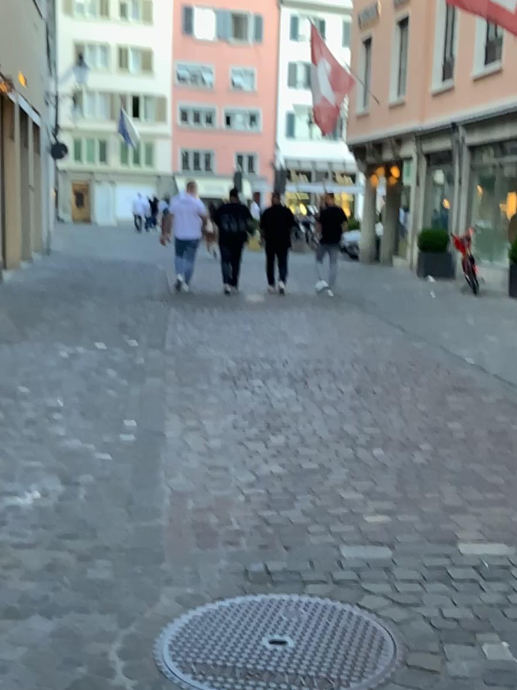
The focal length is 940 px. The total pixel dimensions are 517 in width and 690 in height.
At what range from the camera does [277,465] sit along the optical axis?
442 centimetres

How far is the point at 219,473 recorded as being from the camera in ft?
14.2

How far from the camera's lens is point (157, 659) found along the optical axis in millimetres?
2656

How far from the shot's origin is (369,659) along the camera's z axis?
2640mm

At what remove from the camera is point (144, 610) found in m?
3.02

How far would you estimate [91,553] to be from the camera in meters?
3.53

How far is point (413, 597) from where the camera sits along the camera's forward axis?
312cm

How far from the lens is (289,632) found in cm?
281

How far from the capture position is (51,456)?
4450 mm
